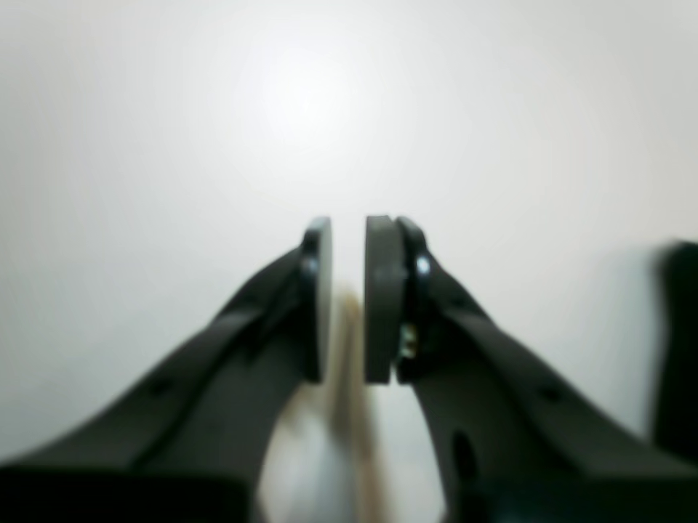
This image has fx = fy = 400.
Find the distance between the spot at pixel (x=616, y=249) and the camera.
Close to 7 inches.
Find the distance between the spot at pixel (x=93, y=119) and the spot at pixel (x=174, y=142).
Estimated: 1 inch.
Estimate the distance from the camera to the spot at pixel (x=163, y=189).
Approximately 6 inches.
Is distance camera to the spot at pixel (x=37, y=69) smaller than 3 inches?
No
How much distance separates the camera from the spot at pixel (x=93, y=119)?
Depth: 6 inches.
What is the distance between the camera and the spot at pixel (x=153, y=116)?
About 6 inches from the camera.
